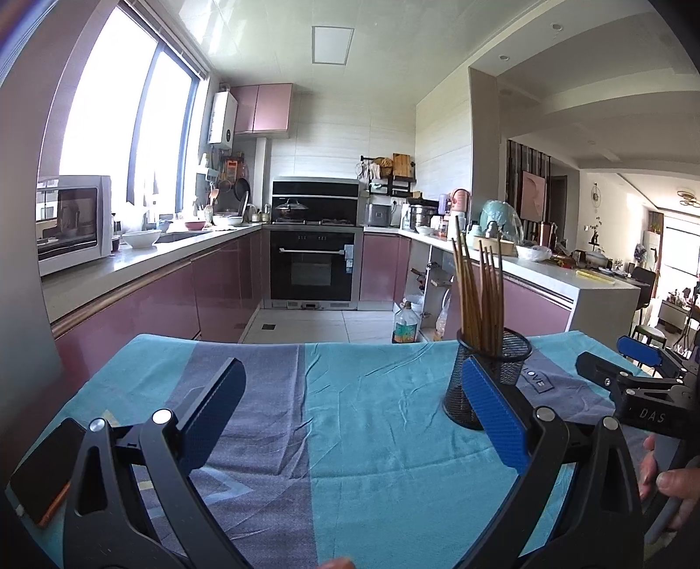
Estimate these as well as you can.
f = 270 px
quick depth q: does the oven at <314, 263> need to go farther from the cam or closer to the cam to get to the teal cloth at <407, 486>? closer
Regarding the picture, is the teal cloth at <407, 486> down or up from the oven at <314, 263>? down
Is the oven at <314, 263> too wide relative to a 100 cm gripper opening? no
